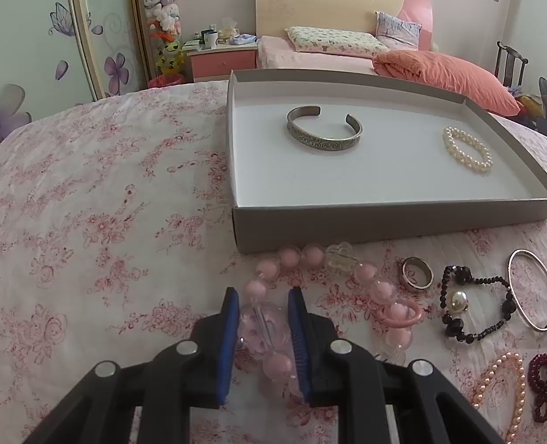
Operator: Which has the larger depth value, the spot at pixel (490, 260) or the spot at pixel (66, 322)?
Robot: The spot at pixel (490, 260).
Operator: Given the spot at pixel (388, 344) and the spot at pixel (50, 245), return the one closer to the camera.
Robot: The spot at pixel (388, 344).
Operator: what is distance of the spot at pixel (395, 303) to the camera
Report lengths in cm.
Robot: Approximately 12.5 centimeters.
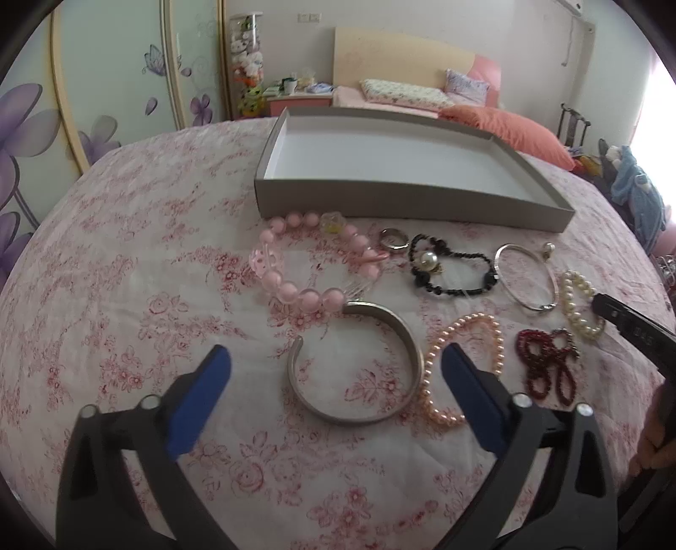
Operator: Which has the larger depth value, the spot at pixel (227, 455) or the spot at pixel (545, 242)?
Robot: The spot at pixel (545, 242).
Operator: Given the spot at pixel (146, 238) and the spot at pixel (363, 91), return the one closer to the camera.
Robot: The spot at pixel (146, 238).
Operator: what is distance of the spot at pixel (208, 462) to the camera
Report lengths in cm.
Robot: Approximately 8.8 centimeters.
